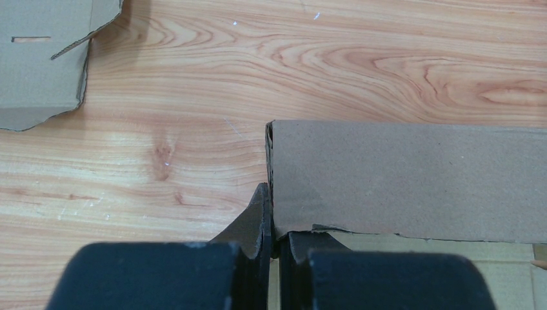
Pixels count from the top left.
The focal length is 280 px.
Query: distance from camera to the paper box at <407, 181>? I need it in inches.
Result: Close to 4.2 inches.
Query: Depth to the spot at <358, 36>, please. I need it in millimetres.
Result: The camera is 214 millimetres from the spot at <358, 36>.
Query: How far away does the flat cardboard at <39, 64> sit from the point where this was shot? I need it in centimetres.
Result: The camera is 20.7 centimetres from the flat cardboard at <39, 64>.
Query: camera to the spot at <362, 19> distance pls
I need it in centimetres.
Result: 21.7 centimetres from the camera.
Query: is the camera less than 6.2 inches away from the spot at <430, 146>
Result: yes
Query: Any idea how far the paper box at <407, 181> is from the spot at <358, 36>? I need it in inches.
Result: About 5.9 inches.
